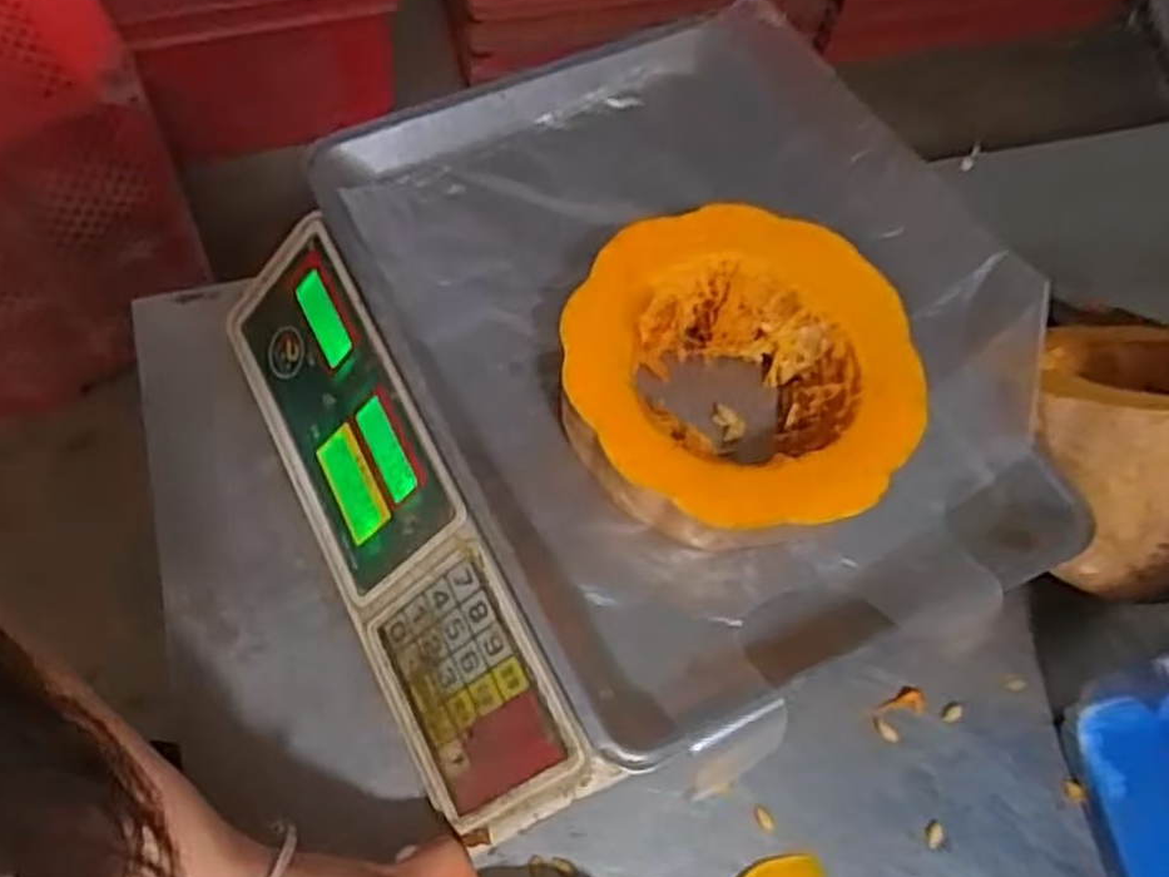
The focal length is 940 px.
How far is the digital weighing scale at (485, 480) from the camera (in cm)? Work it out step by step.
Opposite edges: (332, 577), (1040, 275)
Actual span ≈ 38.3 cm
Span in pixels = √((1040 - 332)² + (577 - 275)²) = 770 px
Depth = focal length · actual span / span in pixels = 940 · 38.3 / 770 = 46.8 cm
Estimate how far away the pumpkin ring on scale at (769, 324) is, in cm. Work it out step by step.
Opposite edges: (561, 380), (927, 380)
Actual span ≈ 15.9 cm
Span in pixels = 927 - 561 = 366 px
Depth = focal length · actual span / span in pixels = 940 · 15.9 / 366 = 40.8 cm
